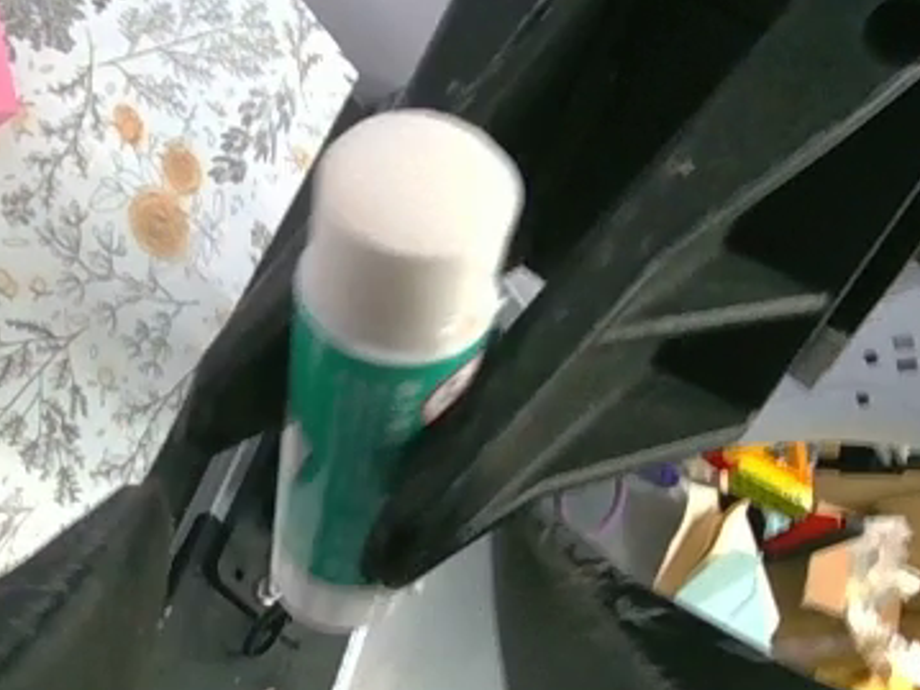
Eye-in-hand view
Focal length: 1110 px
Prompt: Teleop here, how wide is the small white cap at (x=418, y=180) so I can set the jaws?
Response: About 17mm.

